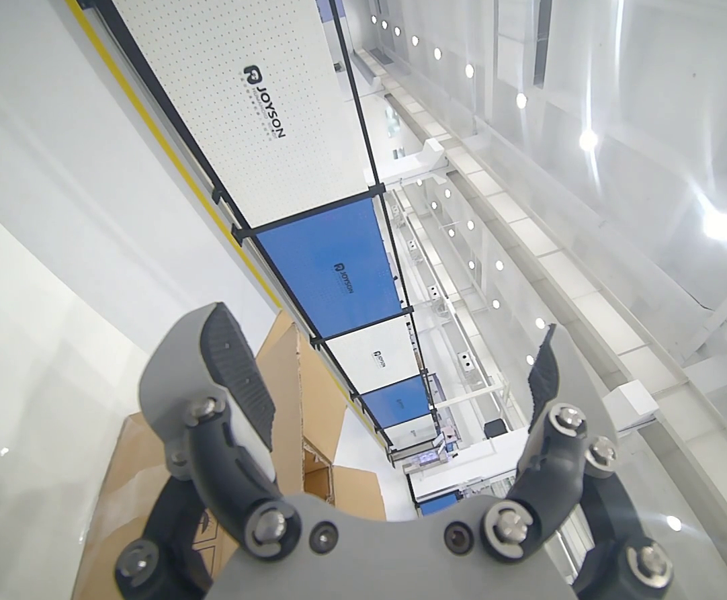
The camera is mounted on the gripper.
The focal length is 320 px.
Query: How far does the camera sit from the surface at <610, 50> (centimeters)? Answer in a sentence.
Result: The surface at <610, 50> lies at roughly 444.3 cm from the camera.
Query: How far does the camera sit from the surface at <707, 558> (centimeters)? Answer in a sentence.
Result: The surface at <707, 558> lies at roughly 428.0 cm from the camera.
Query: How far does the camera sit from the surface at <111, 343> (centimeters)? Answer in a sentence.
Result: The surface at <111, 343> lies at roughly 42.7 cm from the camera.
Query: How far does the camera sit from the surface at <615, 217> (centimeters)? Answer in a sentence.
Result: The surface at <615, 217> lies at roughly 579.8 cm from the camera.
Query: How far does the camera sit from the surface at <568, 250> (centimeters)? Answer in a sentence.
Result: The surface at <568, 250> lies at roughly 714.6 cm from the camera.
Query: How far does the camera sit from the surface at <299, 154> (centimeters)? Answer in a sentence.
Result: The surface at <299, 154> lies at roughly 218.6 cm from the camera.
